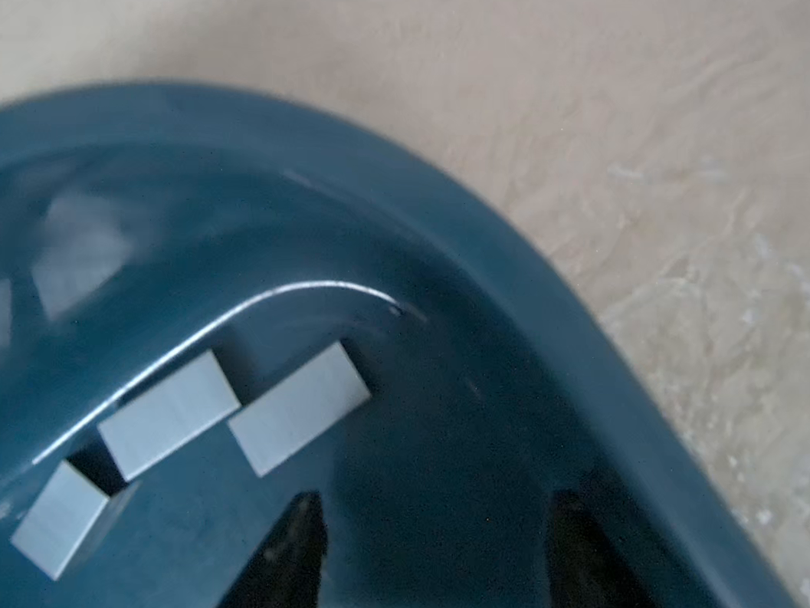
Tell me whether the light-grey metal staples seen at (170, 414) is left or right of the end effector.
The lateral correction needed for the light-grey metal staples seen at (170, 414) is to the left.
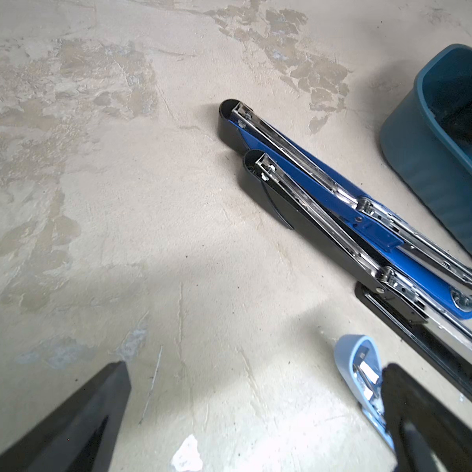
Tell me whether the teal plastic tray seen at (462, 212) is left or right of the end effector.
The lateral correction needed for the teal plastic tray seen at (462, 212) is to the right.
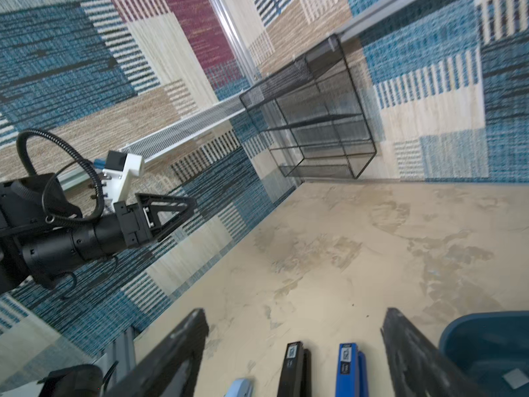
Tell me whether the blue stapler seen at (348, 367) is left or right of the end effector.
The lateral correction needed for the blue stapler seen at (348, 367) is to the right.
